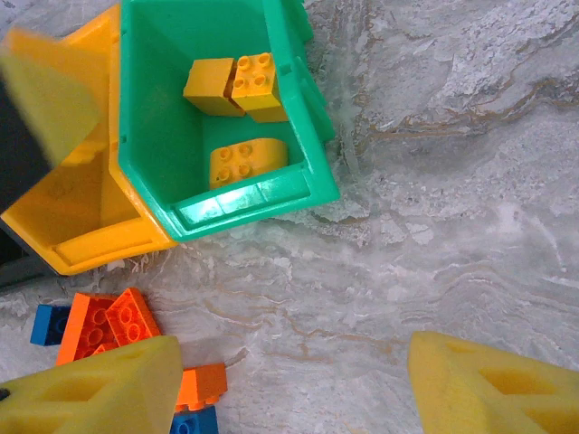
Prompt: Tell me whether the spot at (307,108) is closer to the camera than the spot at (113,82). Reply YES or NO.
Response: YES

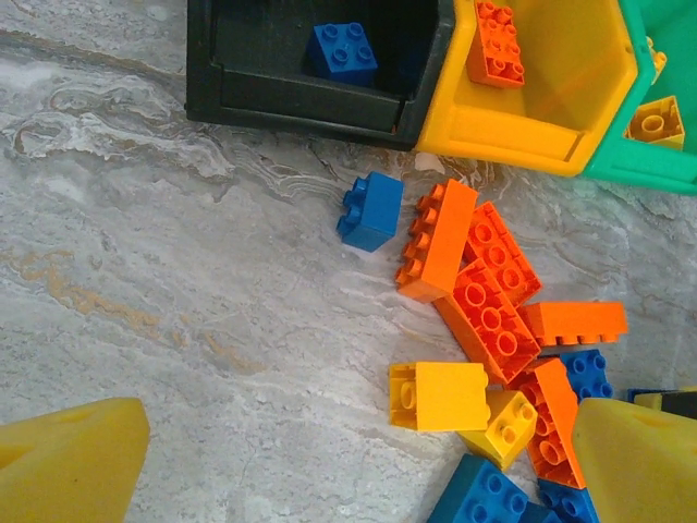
Prompt: Tell me whether the spot at (612,378) is closer to the camera than the spot at (218,217). Reply YES or NO.
Response: NO

